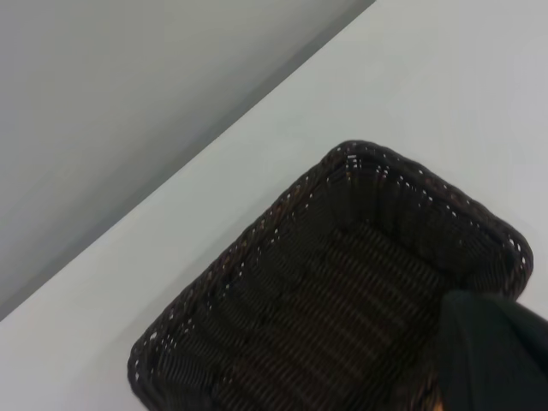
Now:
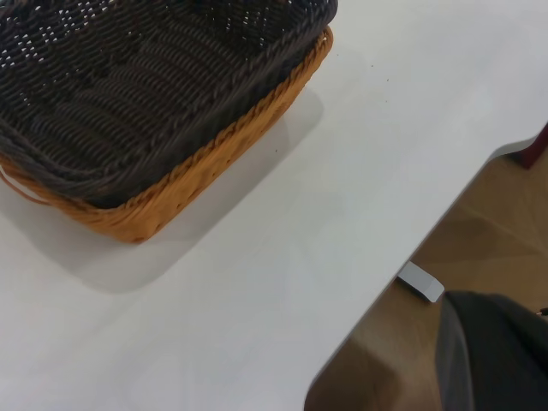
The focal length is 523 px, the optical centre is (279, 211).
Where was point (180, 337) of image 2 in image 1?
out of view
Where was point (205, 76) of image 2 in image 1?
[379, 299]
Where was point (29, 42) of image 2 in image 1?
[213, 302]
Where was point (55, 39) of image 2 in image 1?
[235, 291]
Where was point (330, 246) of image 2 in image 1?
out of view
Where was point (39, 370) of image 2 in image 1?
out of view
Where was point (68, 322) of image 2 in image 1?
out of view
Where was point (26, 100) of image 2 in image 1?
[211, 350]
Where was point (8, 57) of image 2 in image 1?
[196, 322]
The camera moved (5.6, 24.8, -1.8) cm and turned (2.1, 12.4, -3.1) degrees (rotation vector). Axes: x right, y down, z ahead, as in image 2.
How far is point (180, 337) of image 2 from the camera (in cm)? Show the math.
In image 1: out of view, so can't triangulate
Estimated depth ≈ 40.1 cm
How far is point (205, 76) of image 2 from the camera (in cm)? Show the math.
In image 1: (379, 299)
Lens distortion: small
Without the rotation = (379, 299) rotated by (-2.1, -12.4, 3.1) degrees = (260, 319)
Parallax in y = 319 − 76 = 243 px
Pixels from centre = 319 − 211 = 108 px
Depth = (focal length × move down − pixels from centre × move ahead) ÷ parallax = (523 × 24.8 − 108 × (-1.8)) ÷ 243 = (12970.4 − (-194.4)) ÷ 243 = 13164.8 ÷ 243 = 54.2 cm
